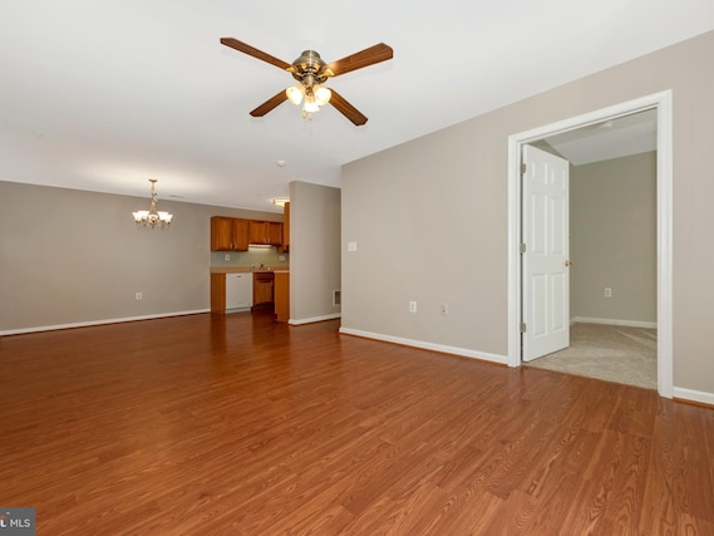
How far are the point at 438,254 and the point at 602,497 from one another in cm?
258

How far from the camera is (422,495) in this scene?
146 centimetres

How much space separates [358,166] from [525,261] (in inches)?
98.9

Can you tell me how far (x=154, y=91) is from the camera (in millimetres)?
2695

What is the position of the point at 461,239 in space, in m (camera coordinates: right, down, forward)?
(1.09, -0.30, 3.56)

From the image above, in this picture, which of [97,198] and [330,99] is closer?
[330,99]

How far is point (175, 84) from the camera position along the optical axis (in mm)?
2614

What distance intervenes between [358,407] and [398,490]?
2.86 feet

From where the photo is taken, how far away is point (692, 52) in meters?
2.31

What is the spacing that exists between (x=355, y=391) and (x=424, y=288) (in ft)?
5.46

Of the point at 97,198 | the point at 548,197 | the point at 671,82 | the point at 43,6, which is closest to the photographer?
the point at 43,6

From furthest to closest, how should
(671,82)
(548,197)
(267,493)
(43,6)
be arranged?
1. (548,197)
2. (671,82)
3. (43,6)
4. (267,493)

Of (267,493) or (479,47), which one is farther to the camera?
(479,47)

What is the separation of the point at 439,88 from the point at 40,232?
6.44 m

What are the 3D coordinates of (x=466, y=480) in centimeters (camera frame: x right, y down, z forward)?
(50, 97, 156)

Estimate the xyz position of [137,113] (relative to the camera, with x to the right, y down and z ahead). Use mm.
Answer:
(-2022, -1421, 3064)

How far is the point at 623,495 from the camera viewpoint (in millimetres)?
1455

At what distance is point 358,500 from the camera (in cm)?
142

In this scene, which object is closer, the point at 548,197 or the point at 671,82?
the point at 671,82

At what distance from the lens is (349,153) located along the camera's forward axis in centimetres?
439

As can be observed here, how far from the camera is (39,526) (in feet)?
4.05

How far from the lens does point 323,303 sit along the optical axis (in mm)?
6039

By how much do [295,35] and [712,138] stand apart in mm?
2768
